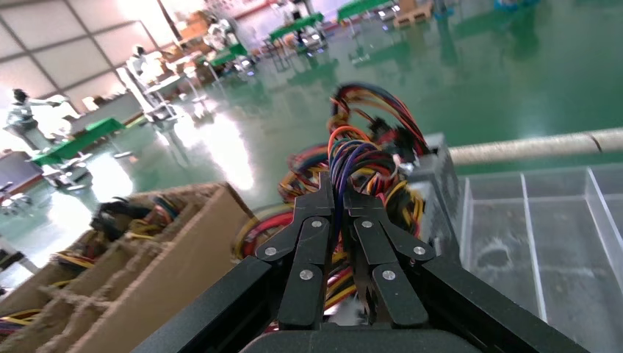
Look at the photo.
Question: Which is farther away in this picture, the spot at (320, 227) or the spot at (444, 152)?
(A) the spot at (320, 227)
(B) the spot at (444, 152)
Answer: (B)

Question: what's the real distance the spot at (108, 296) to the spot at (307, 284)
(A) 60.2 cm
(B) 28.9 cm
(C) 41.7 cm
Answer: (C)

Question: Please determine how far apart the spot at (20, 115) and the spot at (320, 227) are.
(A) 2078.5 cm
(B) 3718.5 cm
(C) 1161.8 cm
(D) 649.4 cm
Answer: (D)

